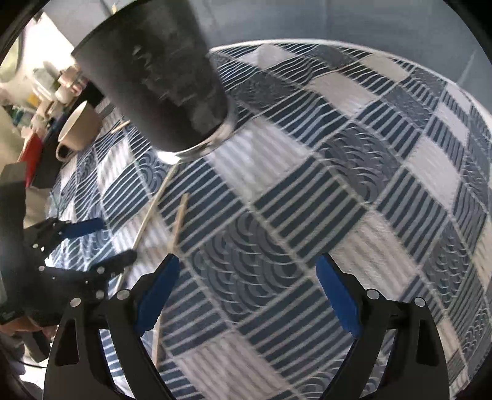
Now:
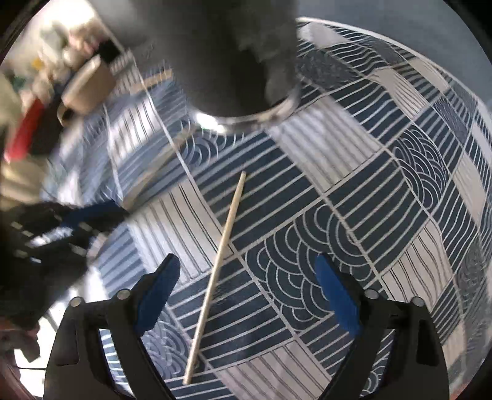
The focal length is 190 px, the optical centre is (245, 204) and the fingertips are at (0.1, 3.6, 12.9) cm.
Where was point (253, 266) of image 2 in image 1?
[194, 267]
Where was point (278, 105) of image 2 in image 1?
[213, 134]
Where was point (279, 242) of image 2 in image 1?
[214, 246]
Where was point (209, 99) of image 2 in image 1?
[154, 138]
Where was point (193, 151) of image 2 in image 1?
[153, 179]
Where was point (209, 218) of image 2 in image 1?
[163, 231]
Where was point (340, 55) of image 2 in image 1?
[282, 72]
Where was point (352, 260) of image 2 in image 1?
[279, 259]
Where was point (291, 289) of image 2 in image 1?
[225, 285]
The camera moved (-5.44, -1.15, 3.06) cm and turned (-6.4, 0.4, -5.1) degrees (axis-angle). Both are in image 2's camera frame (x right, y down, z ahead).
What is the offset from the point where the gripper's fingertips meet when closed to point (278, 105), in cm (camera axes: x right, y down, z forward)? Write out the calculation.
Same point in image 1: (213, 134)
Lens distortion: too large to triangulate
Depth by eye ~ 14.1 cm
Right of the camera ~ 2.7 cm
Down from the camera ~ -8.2 cm
Offset = (right, down, depth) - fingertips = (2.7, -8.2, 14.1) - (0.1, 3.6, 12.9) = (2.6, -11.8, 1.2) cm
If I closed now, would that point be between the fingertips? no
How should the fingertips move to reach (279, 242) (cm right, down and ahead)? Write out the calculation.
Same point in image 1: (214, 246)
Lens distortion: small
Corrected for the turn = (214, 246) rotated by (6.4, -0.4, 5.1) degrees = (211, 221)
Shift in x = 211 - 279 = -68 px
Pixels from centre = 211 - 245 = -34 px
Depth = (focal length * move right - pixels from centre * move ahead) / shift = (190 * (-5.44) - (-34) * 3.06) / (-68) = (-1033.6 - (-104.04)) / (-68) = -929.56 / (-68) = 13.7 cm
Right of the camera = (x - centre x) * depth / focal length = (279 - 245) * 13.7 / 190 = 2.5 cm
Down from the camera = (y - centre y) * depth / focal length = (242 - 204) * 13.7 / 190 = 2.7 cm
Offset = (right, down, depth) - fingertips = (2.5, 2.7, 13.7) - (0.1, 3.6, 12.9) = (2.4, -0.9, 0.8) cm
If I closed now, would that point be between the fingertips? maybe
